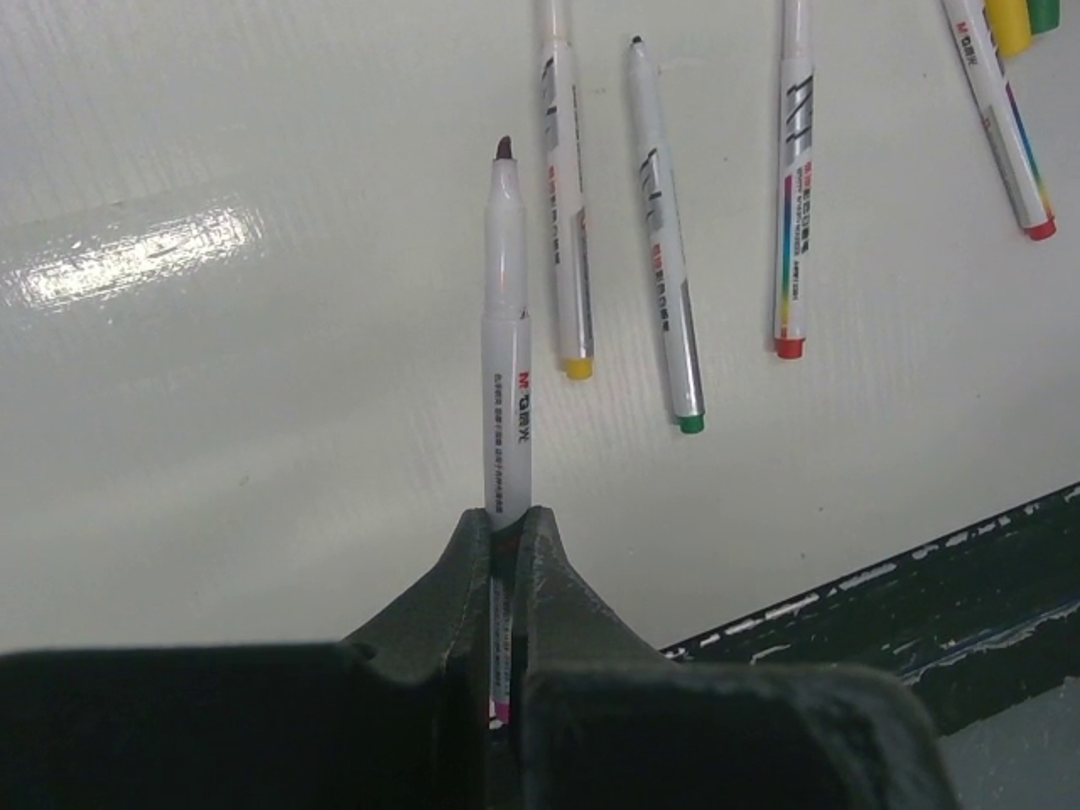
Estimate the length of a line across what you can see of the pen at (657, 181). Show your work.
Physical size ≈ 12.9 cm
Opposite edges: (638, 37), (691, 432)
Size in pixels = √((691 - 638)² + (432 - 37)²) = 399 px
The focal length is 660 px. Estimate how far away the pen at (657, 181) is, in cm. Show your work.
Distance from the camera = focal length · physical size / size in pixels = 660 · 12.9 / 399 = 21.3 cm
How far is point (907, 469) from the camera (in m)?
0.278
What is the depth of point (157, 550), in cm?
20.7
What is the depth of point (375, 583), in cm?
23.0
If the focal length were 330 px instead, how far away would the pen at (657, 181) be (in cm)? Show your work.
Distance from the camera = focal length · physical size / size in pixels = 330 · 12.9 / 399 = 10.7 cm
